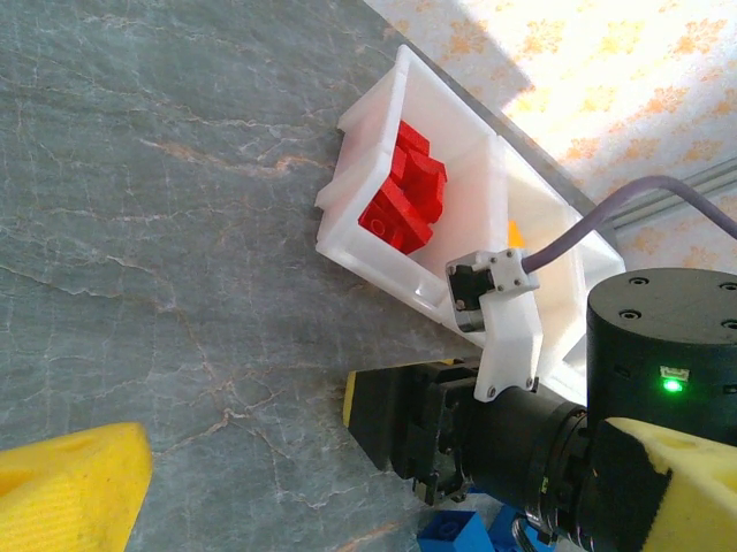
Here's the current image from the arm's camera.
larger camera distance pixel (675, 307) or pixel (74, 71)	pixel (74, 71)
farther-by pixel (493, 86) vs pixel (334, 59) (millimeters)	203
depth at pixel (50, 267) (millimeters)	214
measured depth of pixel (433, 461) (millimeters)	211
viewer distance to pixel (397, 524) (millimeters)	293
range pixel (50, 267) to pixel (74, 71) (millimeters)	120
